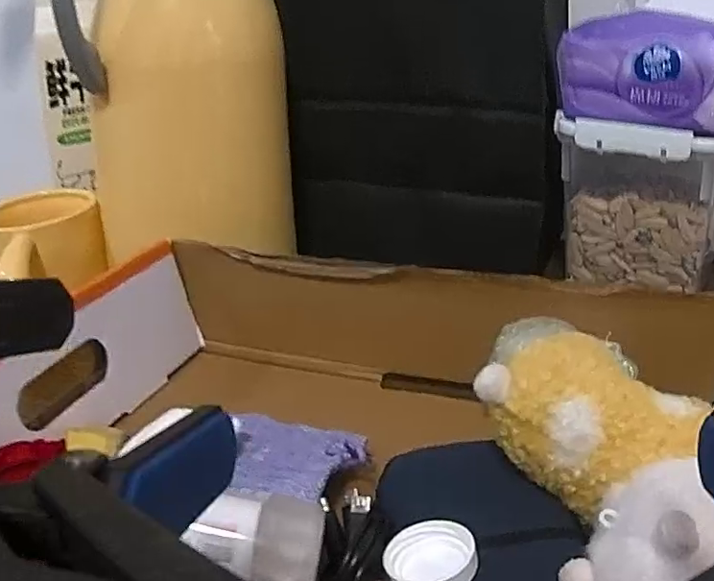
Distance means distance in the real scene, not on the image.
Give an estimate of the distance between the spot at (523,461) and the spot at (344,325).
15.9 cm

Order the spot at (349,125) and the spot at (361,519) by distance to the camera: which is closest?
the spot at (361,519)

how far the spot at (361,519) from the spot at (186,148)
26.8 cm

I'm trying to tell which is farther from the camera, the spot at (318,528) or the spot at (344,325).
the spot at (344,325)

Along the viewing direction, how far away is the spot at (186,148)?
42.7 cm

